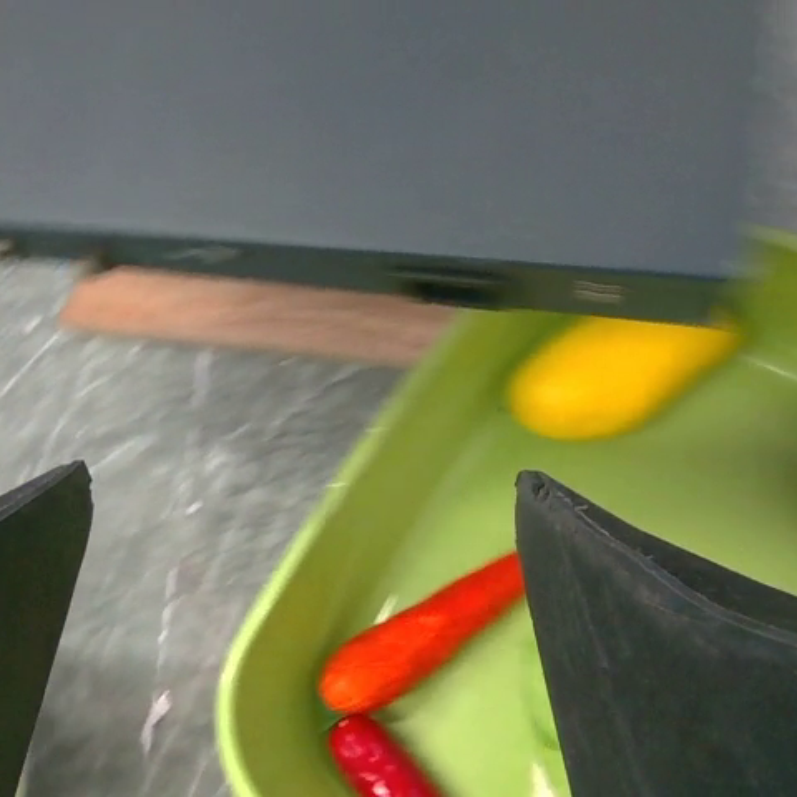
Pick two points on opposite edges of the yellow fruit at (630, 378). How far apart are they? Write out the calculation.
Actual size ≈ 9.5 cm
Opposite edges: (512, 378), (696, 378)
Size in pixels = 696 - 512 = 184 px
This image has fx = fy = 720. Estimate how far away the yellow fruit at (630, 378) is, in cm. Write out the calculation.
Distance = focal length * actual size / size in pixels = 720 * 9.5 / 184 = 37.2 cm
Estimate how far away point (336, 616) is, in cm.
38.8
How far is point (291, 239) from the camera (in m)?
0.20
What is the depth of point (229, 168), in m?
0.21
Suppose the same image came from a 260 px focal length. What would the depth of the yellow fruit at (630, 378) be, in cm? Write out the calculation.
Distance = focal length * actual size / size in pixels = 260 * 9.5 / 184 = 13.4 cm
